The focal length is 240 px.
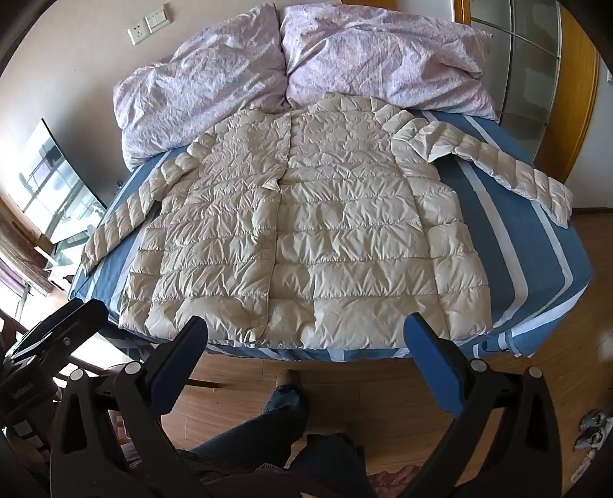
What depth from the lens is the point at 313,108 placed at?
503mm

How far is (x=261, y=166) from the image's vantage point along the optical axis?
437mm

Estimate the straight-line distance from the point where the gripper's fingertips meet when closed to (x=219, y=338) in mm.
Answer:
159

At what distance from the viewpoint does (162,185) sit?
0.446 metres

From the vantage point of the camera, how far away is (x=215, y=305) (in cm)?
25.1

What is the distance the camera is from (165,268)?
31.0 centimetres

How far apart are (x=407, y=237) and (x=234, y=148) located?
417 mm

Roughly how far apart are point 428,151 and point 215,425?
1.241 meters

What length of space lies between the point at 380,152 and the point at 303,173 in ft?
0.504

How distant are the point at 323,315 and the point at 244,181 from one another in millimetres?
286

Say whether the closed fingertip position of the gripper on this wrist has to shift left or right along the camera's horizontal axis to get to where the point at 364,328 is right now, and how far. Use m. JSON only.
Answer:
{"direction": "right", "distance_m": 0.061}

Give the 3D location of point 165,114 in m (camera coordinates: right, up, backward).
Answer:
(-0.434, 0.414, -0.548)

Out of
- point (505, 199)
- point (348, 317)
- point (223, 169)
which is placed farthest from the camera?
point (223, 169)

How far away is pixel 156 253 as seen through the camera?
13.12 inches

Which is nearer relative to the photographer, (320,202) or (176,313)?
(176,313)

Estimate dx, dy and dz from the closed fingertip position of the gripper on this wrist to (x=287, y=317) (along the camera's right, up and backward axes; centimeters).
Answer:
(-2.1, -3.9, -12.3)

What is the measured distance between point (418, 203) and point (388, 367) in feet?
2.455

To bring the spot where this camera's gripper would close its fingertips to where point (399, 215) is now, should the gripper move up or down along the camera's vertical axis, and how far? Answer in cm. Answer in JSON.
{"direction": "up", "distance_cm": 8.5}

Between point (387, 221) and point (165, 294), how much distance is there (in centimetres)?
32.8

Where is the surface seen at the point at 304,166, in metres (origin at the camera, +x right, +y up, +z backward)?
(-0.003, 0.150, -0.416)

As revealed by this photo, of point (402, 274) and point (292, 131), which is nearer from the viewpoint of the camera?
point (402, 274)

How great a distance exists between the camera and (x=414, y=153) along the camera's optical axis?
0.392 m

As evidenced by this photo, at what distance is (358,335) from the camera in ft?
0.758

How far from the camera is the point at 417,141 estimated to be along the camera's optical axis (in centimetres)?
40.1

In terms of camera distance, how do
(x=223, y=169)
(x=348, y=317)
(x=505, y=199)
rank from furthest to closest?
(x=223, y=169) > (x=505, y=199) > (x=348, y=317)

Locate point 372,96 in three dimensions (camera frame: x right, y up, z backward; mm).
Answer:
(169, 385, -492)
